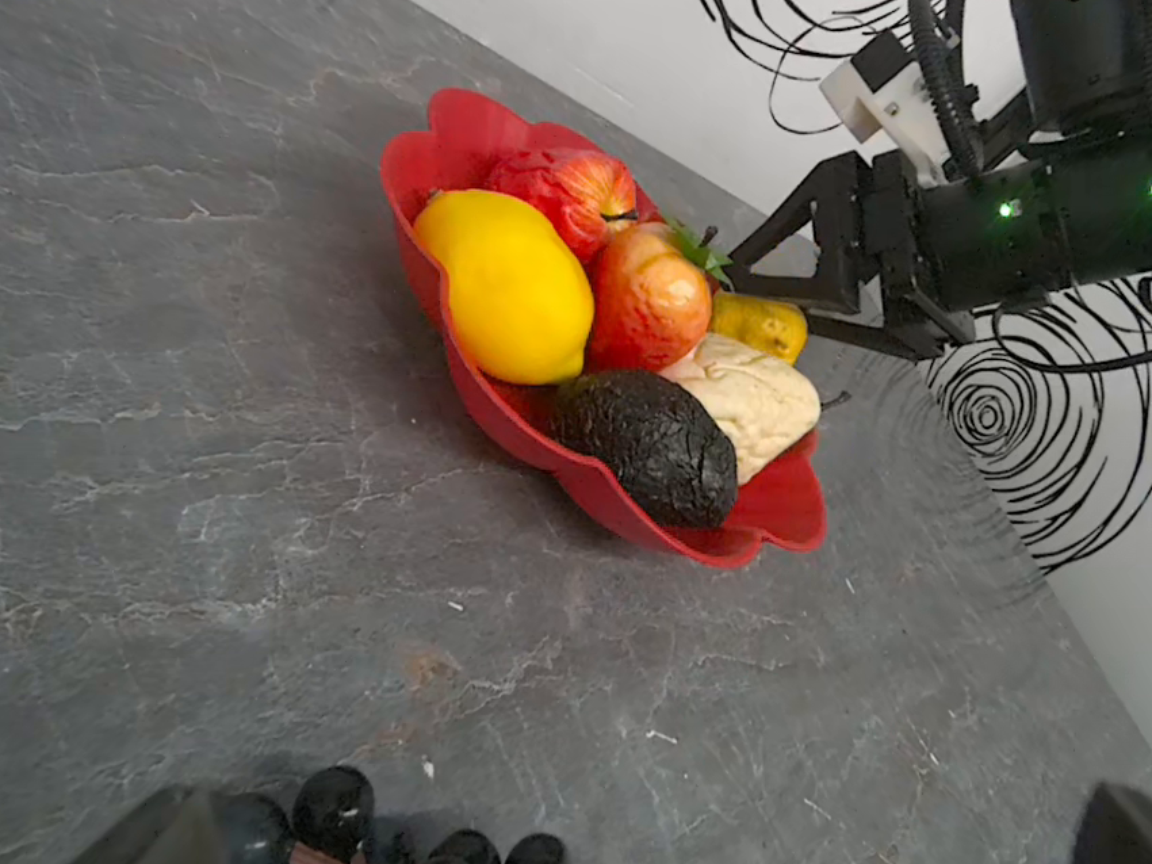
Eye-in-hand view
The horizontal direction the red apple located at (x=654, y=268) must move in the image to reach the red flower-shaped fruit bowl located at (x=447, y=155) is left.
The position of the lemon located at (x=519, y=279), relative to the red apple located at (x=654, y=268) in the camera's left/right, up/down and forward/back directions, is 53 mm to the left, 5 mm down and 24 mm back.
